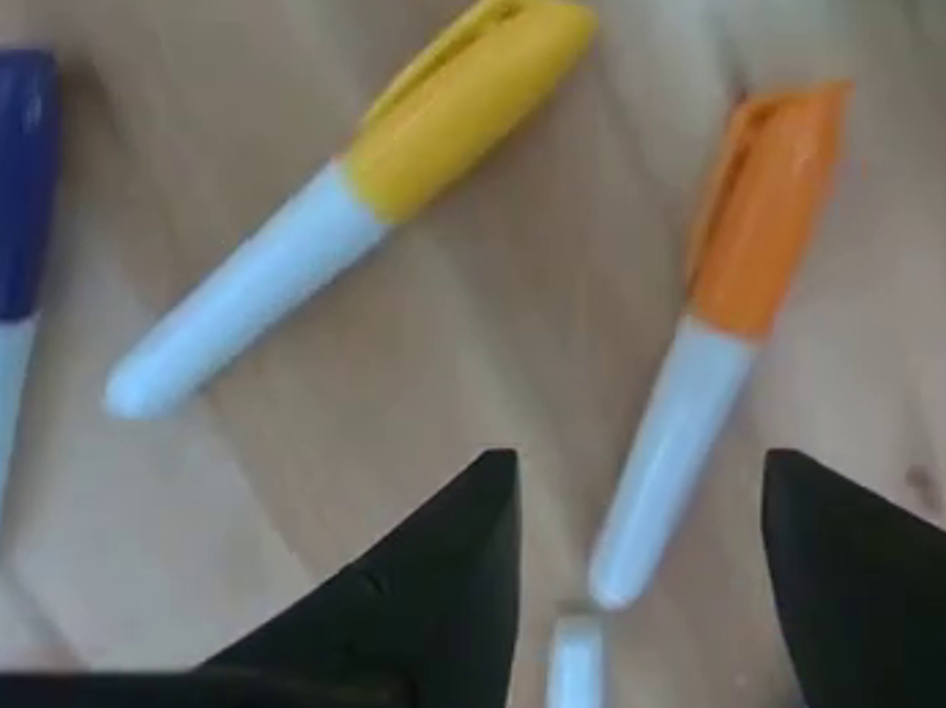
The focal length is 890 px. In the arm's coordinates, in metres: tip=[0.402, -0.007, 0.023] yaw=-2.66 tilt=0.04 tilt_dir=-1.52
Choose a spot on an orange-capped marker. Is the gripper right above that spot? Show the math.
Orange-capped marker: pixel (712, 329)
Going straight down, the gripper lands at: (620, 378)
Error right in the image ≈ 0.013 m
Error up in the image ≈ 0.011 m
Image right, in the arm's axes = (cos(yaw), sin(yaw)) = (cos(-2.66), sin(-2.66)) = (-0.886, -0.463)
Image up, in the arm's axes = (-sin(yaw), cos(yaw)) = (0.463, -0.886)
Move = error right · image right + error up · image up = 0.013 · (-0.886, -0.463) + 0.011 · (0.463, -0.886) = (-0.006, -0.016) m
Goal = tip + move = (0.402, -0.007) + (-0.006, -0.016) = (0.396, -0.023) m
Length of the move = √((-0.006)² + (-0.016)²) = 0.017 m
Lined up (within 0.02 m)? 0.017 < 0.02, so yes
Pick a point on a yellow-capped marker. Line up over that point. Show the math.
Yellow-capped marker: pixel (356, 192)
Going straight down, the gripper lands at: (620, 378)
Error right in the image ≈ -0.037 m
Error up in the image ≈ 0.031 m
Image right, in the arm's axes = (cos(yaw), sin(yaw)) = (cos(-2.66), sin(-2.66)) = (-0.886, -0.463)
Image up, in the arm's axes = (-sin(yaw), cos(yaw)) = (0.463, -0.886)
Move = error right · image right + error up · image up = -0.037 · (-0.886, -0.463) + 0.031 · (0.463, -0.886) = (0.047, -0.010) m
Goal = tip + move = (0.402, -0.007) + (0.047, -0.010) = (0.449, -0.017) m
Length of the move = √(0.047² + (-0.010)²) = 0.048 m
Lined up before moving (within 0.02 m)? 0.048 ≥ 0.02, so no
